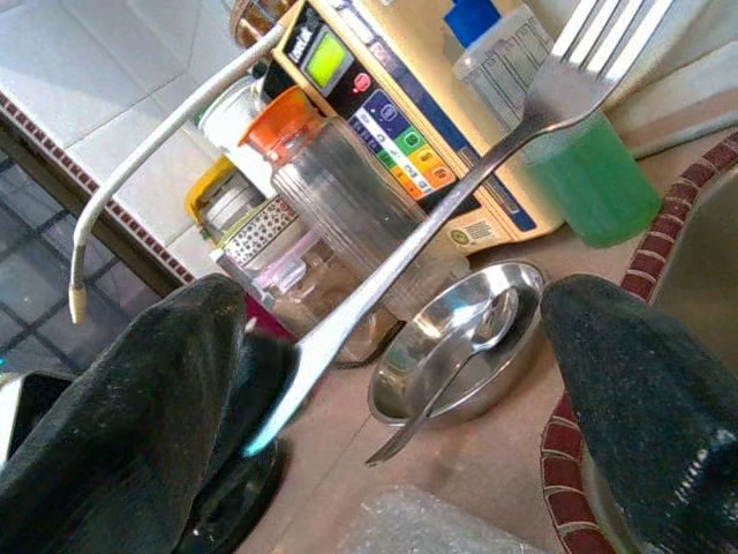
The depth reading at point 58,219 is 101 cm.
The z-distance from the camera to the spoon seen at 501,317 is 35 cm.
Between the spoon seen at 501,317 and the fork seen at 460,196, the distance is 22 cm.
